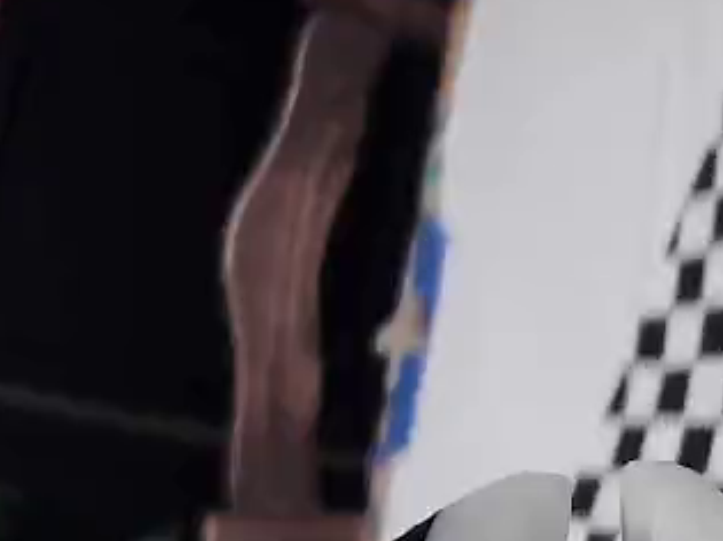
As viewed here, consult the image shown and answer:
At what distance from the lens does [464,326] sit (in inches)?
23.27

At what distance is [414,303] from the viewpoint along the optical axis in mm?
675

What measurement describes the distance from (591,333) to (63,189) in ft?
3.33

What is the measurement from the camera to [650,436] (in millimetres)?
403

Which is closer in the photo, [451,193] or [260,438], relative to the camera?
[451,193]

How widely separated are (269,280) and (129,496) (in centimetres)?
65.1

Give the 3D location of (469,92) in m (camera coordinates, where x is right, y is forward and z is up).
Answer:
(0.057, 0.671, 0.095)

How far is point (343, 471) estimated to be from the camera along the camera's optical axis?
73.0 centimetres

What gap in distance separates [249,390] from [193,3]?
816 mm

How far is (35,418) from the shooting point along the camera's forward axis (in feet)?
4.34

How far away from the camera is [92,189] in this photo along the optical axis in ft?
4.54

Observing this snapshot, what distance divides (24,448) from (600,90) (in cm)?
97.6

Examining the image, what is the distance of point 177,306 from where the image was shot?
1387 millimetres

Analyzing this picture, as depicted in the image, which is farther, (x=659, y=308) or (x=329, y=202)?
(x=329, y=202)

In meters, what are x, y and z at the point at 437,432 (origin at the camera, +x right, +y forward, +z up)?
(0.036, 0.599, -0.077)

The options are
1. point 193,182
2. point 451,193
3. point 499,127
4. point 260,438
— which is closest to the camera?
point 499,127

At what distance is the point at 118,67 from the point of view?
1.41 metres

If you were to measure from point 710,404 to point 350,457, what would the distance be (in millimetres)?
384

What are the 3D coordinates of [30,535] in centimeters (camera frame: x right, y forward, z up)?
(-36.1, 127.5, -28.0)

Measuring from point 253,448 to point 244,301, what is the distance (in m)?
0.09

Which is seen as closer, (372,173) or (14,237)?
(372,173)

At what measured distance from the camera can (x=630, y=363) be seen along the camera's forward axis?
16.84 inches

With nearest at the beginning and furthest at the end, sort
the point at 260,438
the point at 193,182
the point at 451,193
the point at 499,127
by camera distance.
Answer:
1. the point at 499,127
2. the point at 451,193
3. the point at 260,438
4. the point at 193,182
